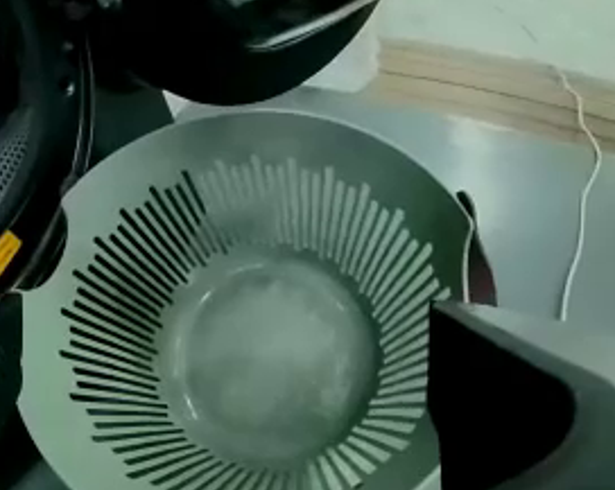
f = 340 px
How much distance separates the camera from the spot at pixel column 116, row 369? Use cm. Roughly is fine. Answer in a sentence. From where the picture was taken, the spot at pixel column 116, row 369 is about 33 cm away.
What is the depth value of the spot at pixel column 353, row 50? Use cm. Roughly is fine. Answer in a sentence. The camera is separated from the spot at pixel column 353, row 50 by 82 cm.
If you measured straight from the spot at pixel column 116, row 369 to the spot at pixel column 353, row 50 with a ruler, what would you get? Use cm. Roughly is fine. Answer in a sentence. The distance from the spot at pixel column 116, row 369 to the spot at pixel column 353, row 50 is 88 cm.
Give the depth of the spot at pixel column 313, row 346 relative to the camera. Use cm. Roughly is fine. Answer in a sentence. From the viewpoint of this photo, the spot at pixel column 313, row 346 is 49 cm away.
